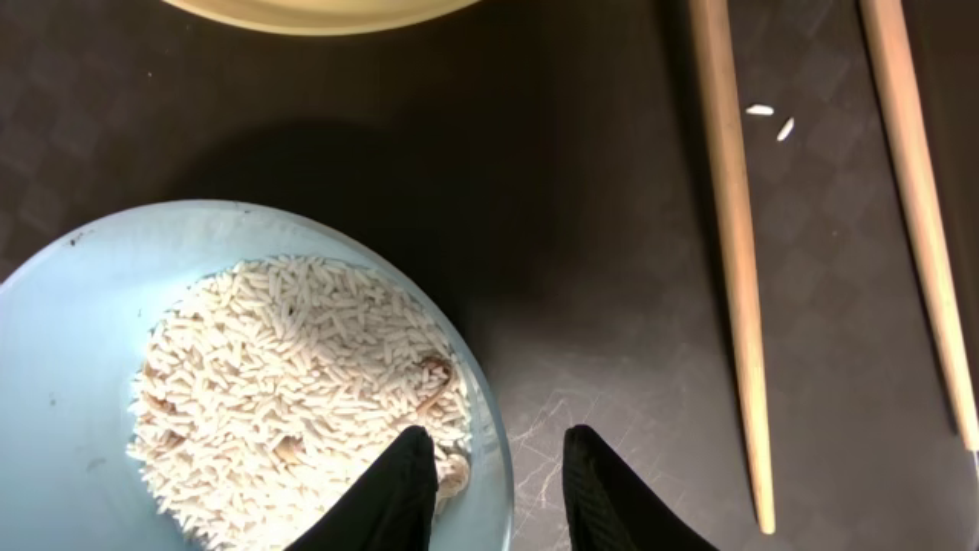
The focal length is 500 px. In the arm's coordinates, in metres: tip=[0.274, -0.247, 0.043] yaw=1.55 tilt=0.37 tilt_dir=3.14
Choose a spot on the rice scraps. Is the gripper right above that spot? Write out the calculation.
Rice scraps: pixel (276, 381)
Going straight down, the gripper lands at: (491, 390)
Offset right in the picture ≈ -0.058 m
Offset up in the picture ≈ 0.002 m
Picture right, in the arm's axes = (cos(yaw), sin(yaw)) = (cos(1.55), sin(1.55)) = (0.021, 1.000)
Picture up, in the arm's axes = (-sin(yaw), cos(yaw)) = (-1.000, 0.021)
Move = offset right × picture right + offset up × picture up = -0.058 × (0.021, 1.000) + 0.002 × (-1.000, 0.021) = (-0.003, -0.058) m
Goal = tip + move = (0.274, -0.247) + (-0.003, -0.058) = (0.271, -0.305) m
Length of the move = √((-0.003)² + (-0.058)²) = 0.058 m
Lined up (within 0.02 m)? 0.058 ≥ 0.02, so no
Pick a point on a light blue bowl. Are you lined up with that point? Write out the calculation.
Light blue bowl: pixel (92, 337)
Going straight down, the gripper lands at: (491, 390)
Offset right in the picture ≈ -0.097 m
Offset up in the picture ≈ 0.016 m
Picture right, in the arm's axes = (cos(yaw), sin(yaw)) = (cos(1.55), sin(1.55)) = (0.021, 1.000)
Picture up, in the arm's axes = (-sin(yaw), cos(yaw)) = (-1.000, 0.021)
Move = offset right × picture right + offset up × picture up = -0.097 × (0.021, 1.000) + 0.016 × (-1.000, 0.021) = (-0.018, -0.097) m
Goal = tip + move = (0.274, -0.247) + (-0.018, -0.097) = (0.256, -0.344) m
Length of the move = √((-0.018)² + (-0.097)²) = 0.099 m
Lined up (within 0.02 m)? 0.099 ≥ 0.02, so no
